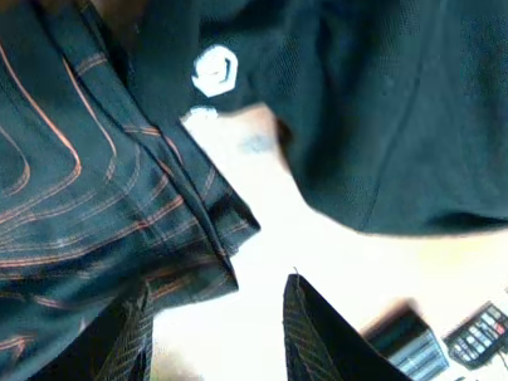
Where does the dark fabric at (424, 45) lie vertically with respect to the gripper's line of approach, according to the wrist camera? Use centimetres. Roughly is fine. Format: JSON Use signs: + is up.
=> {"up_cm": 5}
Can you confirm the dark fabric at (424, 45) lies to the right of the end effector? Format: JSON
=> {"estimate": true}
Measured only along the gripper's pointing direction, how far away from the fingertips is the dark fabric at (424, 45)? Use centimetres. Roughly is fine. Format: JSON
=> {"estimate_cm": 7}
